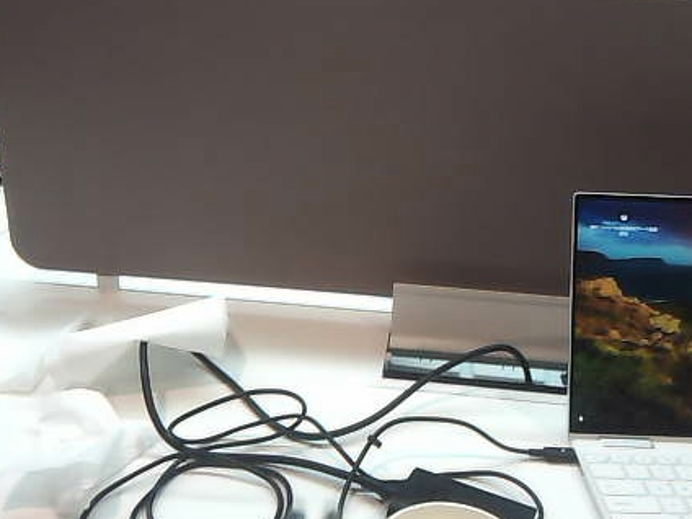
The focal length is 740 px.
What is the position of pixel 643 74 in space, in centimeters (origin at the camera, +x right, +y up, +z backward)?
(27.4, 17.1, -66.7)

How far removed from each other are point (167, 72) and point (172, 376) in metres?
0.294

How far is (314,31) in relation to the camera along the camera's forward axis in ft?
2.286

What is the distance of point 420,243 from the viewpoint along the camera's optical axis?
76.1 cm

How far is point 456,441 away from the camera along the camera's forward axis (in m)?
0.591

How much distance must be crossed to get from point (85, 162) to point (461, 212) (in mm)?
390

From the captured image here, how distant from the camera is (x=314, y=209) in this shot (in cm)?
76.4

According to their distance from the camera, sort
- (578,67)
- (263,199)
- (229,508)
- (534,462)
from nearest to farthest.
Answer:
(229,508) → (534,462) → (578,67) → (263,199)

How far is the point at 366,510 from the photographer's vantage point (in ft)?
1.686

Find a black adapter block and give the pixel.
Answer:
(464, 493)

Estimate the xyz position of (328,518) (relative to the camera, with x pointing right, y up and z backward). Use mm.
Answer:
(-11, -175, -508)

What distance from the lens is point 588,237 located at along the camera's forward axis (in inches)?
23.27

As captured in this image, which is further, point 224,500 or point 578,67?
point 578,67

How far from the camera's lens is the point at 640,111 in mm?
680

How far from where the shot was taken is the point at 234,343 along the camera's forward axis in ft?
2.408

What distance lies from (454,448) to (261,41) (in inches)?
16.23

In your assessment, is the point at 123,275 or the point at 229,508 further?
the point at 123,275

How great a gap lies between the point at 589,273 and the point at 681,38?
243 mm
